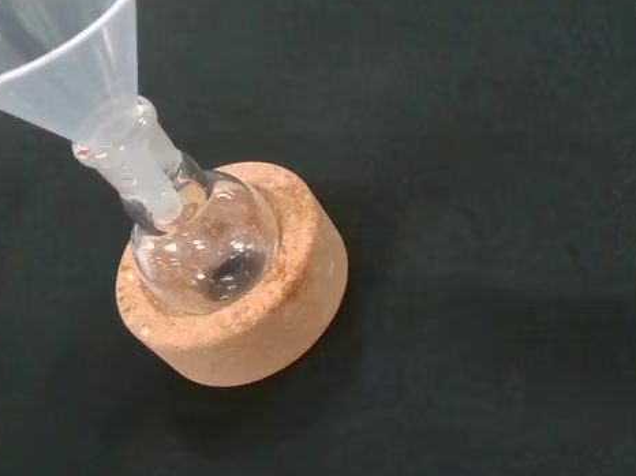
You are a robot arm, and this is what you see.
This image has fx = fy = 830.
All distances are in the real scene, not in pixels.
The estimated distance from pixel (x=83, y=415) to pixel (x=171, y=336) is 0.059 m.
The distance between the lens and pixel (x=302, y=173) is 0.344 m.
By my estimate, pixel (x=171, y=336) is 0.281 m from the camera.
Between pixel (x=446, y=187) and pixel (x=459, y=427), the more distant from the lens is pixel (x=446, y=187).
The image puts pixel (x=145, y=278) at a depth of 0.289 m.
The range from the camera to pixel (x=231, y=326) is 0.274 m.
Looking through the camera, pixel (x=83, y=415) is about 0.314 m away.
